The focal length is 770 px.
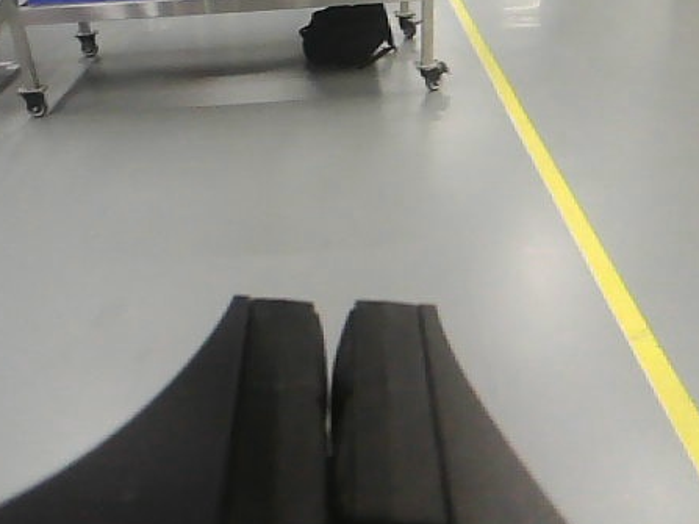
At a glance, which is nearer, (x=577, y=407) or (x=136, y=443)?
(x=136, y=443)

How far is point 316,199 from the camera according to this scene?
2072mm

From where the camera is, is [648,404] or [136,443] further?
[648,404]

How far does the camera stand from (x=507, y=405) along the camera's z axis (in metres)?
1.399

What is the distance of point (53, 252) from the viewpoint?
75.76 inches

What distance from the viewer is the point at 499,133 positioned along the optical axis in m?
2.383

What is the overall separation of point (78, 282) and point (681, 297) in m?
1.320

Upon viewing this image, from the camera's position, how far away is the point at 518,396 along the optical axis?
1420 millimetres

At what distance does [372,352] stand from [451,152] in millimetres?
2226

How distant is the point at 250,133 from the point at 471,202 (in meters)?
0.821

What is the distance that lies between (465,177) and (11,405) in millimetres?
1270

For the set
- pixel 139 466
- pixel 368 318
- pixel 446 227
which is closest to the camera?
pixel 139 466

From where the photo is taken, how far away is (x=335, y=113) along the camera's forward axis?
2584 mm

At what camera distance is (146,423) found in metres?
0.091

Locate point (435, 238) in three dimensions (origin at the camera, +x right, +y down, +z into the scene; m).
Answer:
(0.209, -0.057, 1.878)

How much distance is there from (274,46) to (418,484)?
131.88 inches

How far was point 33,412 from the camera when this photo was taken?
1450 mm

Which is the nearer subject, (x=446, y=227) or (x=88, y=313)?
(x=88, y=313)

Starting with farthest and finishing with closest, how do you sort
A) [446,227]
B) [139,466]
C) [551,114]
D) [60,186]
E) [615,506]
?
1. [551,114]
2. [60,186]
3. [446,227]
4. [615,506]
5. [139,466]

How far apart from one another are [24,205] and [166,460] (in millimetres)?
2250

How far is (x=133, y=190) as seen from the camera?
2188 mm

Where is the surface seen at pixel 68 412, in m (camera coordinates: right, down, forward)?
(-0.517, 0.275, 1.446)

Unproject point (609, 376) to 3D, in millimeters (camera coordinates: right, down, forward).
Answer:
(467, 202, 1455)
